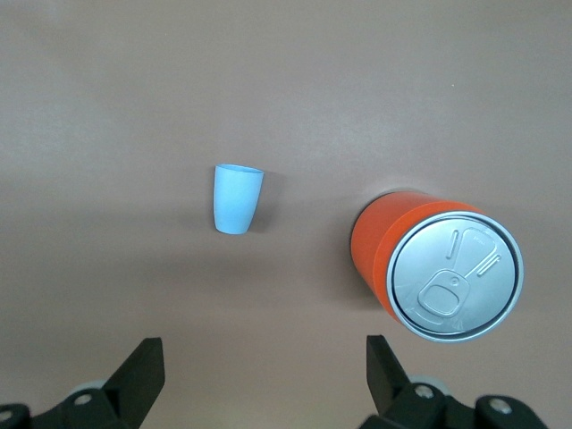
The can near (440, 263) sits 413 mm from the camera.
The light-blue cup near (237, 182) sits 546 mm from the camera.
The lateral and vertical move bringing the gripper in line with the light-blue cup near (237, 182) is 66 mm to the left and 67 mm up.
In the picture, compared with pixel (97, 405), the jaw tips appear higher.
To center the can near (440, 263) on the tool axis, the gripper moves 195 mm to the right and 26 mm down.
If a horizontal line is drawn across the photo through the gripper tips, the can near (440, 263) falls above it.
